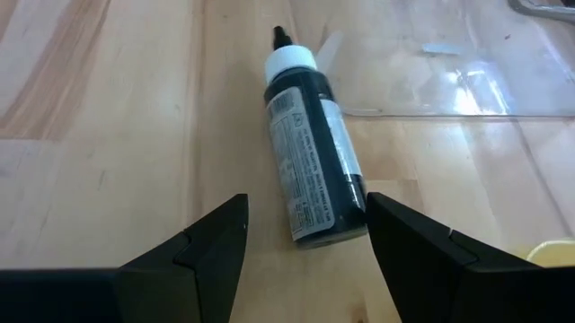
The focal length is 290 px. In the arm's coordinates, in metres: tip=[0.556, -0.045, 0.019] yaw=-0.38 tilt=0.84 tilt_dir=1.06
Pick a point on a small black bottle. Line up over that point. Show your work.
Small black bottle: pixel (314, 175)
Going straight down, the gripper lands at: (314, 209)
Gap right in the picture ≈ 0.000 m
Gap up in the picture ≈ 0.012 m
Picture right, in the arm's axes = (cos(yaw), sin(yaw)) = (cos(-0.38), sin(-0.38)) = (0.929, -0.371)
Picture up, in the arm's axes = (-sin(yaw), cos(yaw)) = (0.371, 0.929)
Move = gap right × picture right + gap up × picture up = 0.000 × (0.929, -0.371) + 0.012 × (0.371, 0.929) = (0.004, 0.011) m
Target = tip + move = (0.556, -0.045) + (0.004, 0.011) = (0.560, -0.034) m
Distance to move = √(0.004² + 0.011²) = 0.012 m
Lined up already (within 0.02 m)? 0.012 < 0.02, so yes
